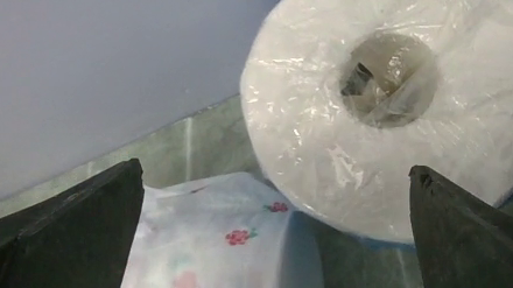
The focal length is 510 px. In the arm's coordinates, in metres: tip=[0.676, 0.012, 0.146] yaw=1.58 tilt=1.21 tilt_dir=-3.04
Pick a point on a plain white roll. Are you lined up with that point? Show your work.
Plain white roll: at (396, 78)
Going straight down, the gripper lands at: (293, 190)
Error right in the image ≈ 0.037 m
Error up in the image ≈ 0.039 m
Image right, in the arm's axes = (cos(yaw), sin(yaw)) = (cos(1.58), sin(1.58)) = (-0.009, 1.000)
Image up, in the arm's axes = (-sin(yaw), cos(yaw)) = (-1.000, -0.009)
Move = error right · image right + error up · image up = 0.037 · (-0.009, 1.000) + 0.039 · (-1.000, -0.009) = (-0.039, 0.037) m
Goal = tip + move = (0.676, 0.012) + (-0.039, 0.037) = (0.637, 0.049) m
Distance to move = √((-0.039)² + 0.037²) = 0.054 m
Lined up (within 0.02 m)? 0.054 ≥ 0.02, so no
